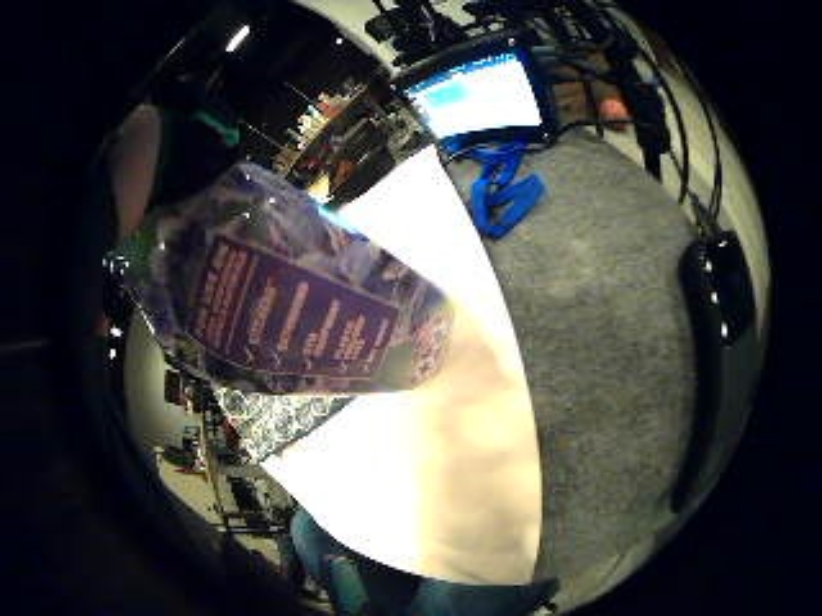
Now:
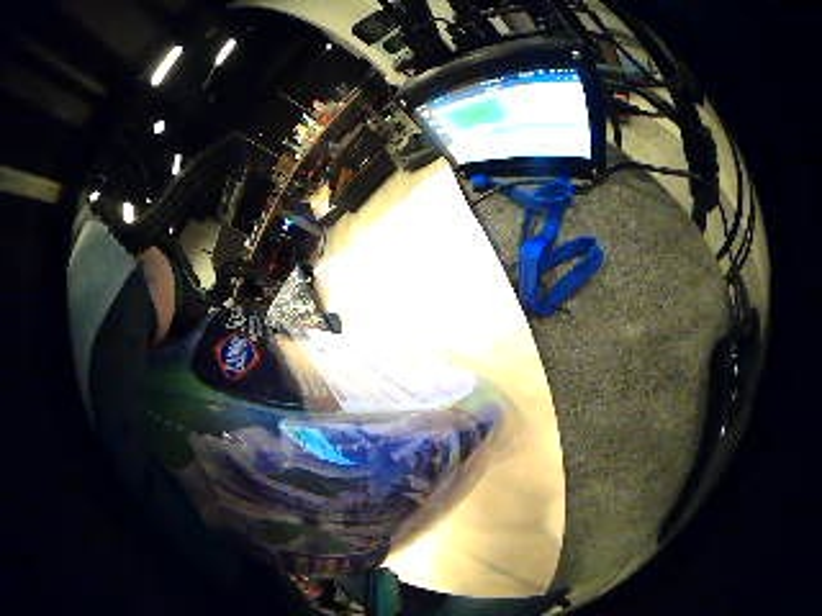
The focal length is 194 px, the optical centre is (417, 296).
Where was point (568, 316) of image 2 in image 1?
[517, 237]
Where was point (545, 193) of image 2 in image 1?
[503, 149]
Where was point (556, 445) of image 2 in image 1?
[515, 357]
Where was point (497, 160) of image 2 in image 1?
[468, 133]
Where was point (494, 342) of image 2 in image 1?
[452, 261]
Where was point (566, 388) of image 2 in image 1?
[519, 295]
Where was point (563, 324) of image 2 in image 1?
[514, 244]
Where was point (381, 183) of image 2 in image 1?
[380, 177]
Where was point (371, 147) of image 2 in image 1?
[372, 142]
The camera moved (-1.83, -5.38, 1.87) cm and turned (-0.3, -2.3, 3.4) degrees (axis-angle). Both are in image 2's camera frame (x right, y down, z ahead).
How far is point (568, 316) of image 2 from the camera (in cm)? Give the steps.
Match in image 1: (517, 237)
Lens distortion: too large to triangulate
Depth: about 9.0 cm
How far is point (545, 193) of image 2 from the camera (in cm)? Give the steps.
Match in image 1: (503, 149)
Lens distortion: too large to triangulate
Depth: about 10.3 cm
